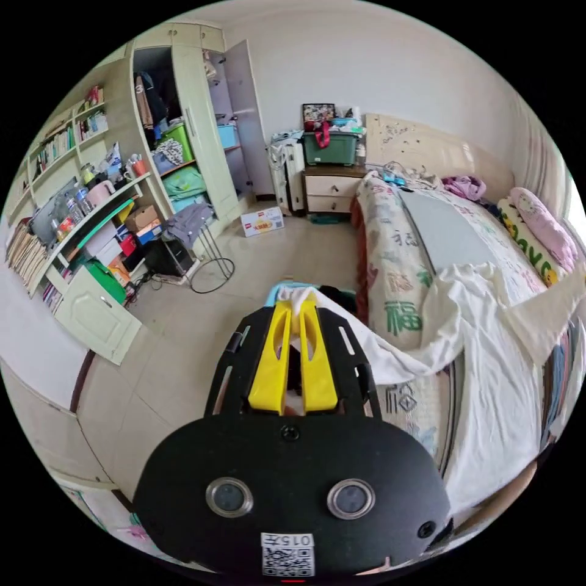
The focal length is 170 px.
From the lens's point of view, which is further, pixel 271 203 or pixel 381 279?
pixel 271 203

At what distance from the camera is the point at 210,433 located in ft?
0.140

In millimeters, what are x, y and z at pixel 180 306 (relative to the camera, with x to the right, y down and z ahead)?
(-901, 57, 1160)

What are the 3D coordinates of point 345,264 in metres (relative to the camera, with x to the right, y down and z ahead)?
(0.361, -0.251, 1.215)

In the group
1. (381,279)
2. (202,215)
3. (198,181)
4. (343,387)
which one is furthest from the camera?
(198,181)

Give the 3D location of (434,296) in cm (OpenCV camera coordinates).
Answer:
(36.6, -0.5, 36.4)

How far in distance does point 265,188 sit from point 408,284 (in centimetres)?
231.6

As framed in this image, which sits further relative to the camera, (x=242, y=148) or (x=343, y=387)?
(x=242, y=148)

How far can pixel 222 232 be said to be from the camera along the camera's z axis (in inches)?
69.32

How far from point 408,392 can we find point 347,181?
1.550 metres

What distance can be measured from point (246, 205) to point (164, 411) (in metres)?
2.382

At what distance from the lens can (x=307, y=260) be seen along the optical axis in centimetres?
128.8

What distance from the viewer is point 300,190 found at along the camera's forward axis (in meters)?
1.502

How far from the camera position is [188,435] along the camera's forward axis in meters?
0.041

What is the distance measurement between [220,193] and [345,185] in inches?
51.18

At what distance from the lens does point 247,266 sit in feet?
4.358

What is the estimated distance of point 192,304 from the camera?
115.0 centimetres

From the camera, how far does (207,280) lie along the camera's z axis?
1292 millimetres

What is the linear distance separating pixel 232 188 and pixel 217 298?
142.2 cm

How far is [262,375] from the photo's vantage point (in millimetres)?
71

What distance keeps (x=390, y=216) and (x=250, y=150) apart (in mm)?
2038

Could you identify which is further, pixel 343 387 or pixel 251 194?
pixel 251 194

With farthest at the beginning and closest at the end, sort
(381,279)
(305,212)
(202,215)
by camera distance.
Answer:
(305,212), (202,215), (381,279)
